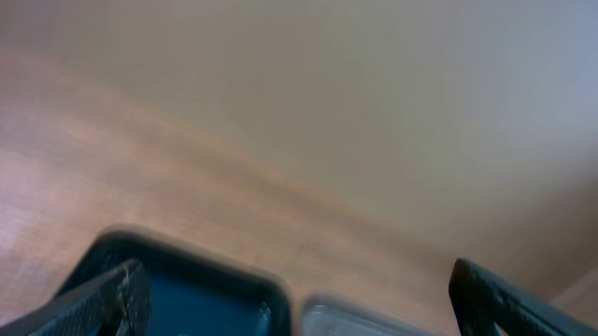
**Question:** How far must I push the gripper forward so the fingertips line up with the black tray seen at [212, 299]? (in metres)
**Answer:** 0.143 metres forward.

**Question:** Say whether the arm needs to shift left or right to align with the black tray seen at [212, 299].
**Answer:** From what I can see, left.

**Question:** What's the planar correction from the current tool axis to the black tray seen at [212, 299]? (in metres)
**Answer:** It's 0.086 metres left and 0.178 metres down.

